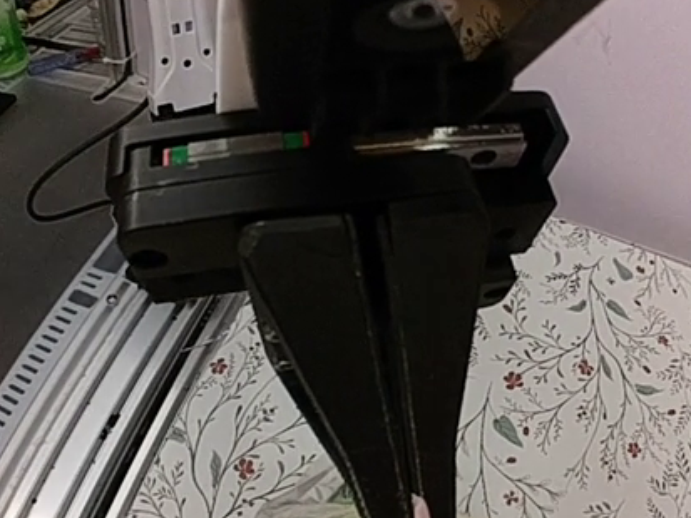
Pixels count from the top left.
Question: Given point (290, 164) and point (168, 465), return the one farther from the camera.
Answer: point (168, 465)

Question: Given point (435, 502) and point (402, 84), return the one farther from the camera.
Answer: point (435, 502)

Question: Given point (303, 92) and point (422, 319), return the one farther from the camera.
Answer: point (422, 319)

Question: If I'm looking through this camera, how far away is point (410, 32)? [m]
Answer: 0.059 metres

